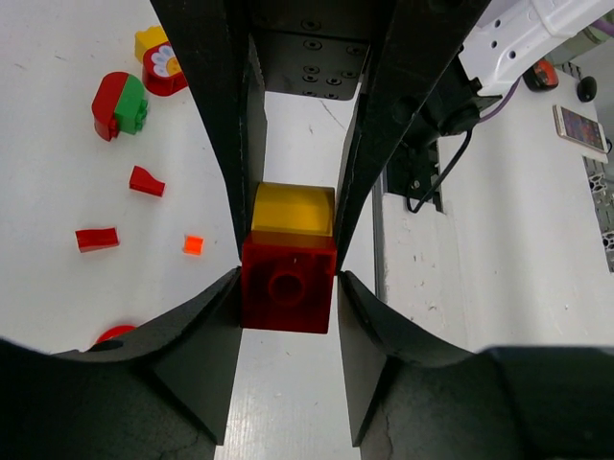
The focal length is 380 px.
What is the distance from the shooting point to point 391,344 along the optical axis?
7.7 cm

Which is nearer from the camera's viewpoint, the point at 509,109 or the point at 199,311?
the point at 199,311

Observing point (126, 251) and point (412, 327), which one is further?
point (126, 251)

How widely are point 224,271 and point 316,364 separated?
0.139 metres

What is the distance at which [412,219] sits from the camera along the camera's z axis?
508mm

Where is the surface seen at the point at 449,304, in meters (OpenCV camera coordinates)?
(0.193, 0.097, 0.502)

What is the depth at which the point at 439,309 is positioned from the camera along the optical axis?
19.12 inches

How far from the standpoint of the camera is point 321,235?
0.479ft

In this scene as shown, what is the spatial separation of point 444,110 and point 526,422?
17.72 inches

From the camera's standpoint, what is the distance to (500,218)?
60.6 centimetres

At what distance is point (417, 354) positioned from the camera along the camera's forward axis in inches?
2.77

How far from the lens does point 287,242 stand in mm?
133

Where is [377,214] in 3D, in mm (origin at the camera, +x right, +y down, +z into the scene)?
(94, -24, 493)

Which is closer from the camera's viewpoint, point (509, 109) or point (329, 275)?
point (329, 275)

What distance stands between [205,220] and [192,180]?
4.6 centimetres

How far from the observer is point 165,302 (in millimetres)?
354

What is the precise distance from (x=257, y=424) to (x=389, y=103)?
1.121 ft

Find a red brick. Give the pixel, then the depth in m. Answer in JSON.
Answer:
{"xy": [288, 286], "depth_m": 0.134}
